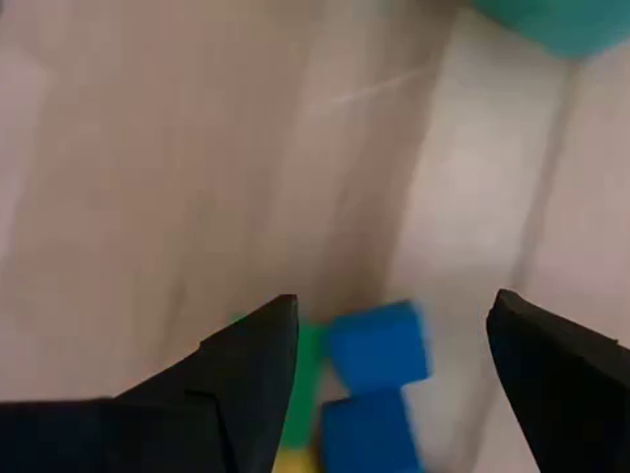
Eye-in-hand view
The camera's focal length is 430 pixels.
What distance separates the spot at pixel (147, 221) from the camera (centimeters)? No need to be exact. 16 cm
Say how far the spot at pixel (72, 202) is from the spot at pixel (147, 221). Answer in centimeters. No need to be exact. 3 cm
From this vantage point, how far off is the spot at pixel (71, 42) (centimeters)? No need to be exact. 16 cm
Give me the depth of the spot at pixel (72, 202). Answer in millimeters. 164 mm
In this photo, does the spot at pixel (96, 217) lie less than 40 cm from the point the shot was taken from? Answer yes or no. Yes
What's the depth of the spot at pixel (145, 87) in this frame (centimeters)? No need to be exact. 16 cm
